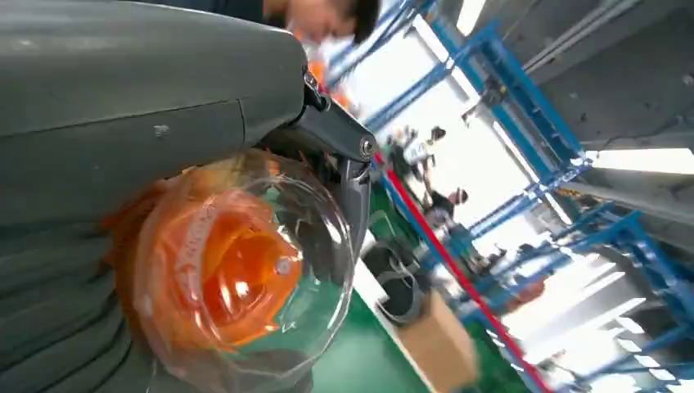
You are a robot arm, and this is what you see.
the depth at pixel 407,299? Answer in mm.
Answer: 981 mm.
Tell me if pixel 434,327 is nearer to the camera than 400 mm. (yes/no)
Answer: No.
Please compute the straight-line distance between pixel 434,327 and pixel 407,299. Answer in mm.
Answer: 103 mm.
